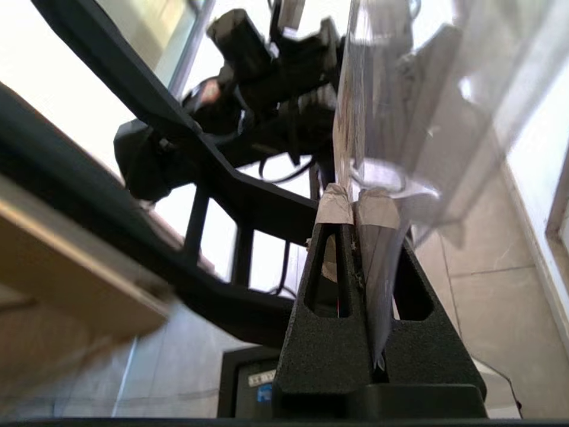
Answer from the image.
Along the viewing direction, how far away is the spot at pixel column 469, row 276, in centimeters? 136cm
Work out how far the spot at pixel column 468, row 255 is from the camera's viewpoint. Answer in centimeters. 141cm
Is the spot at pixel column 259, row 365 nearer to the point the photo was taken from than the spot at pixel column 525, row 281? yes
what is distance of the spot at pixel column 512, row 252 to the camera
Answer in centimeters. 135cm
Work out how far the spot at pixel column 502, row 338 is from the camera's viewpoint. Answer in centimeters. 119cm
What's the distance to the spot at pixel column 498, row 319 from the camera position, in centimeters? 123cm
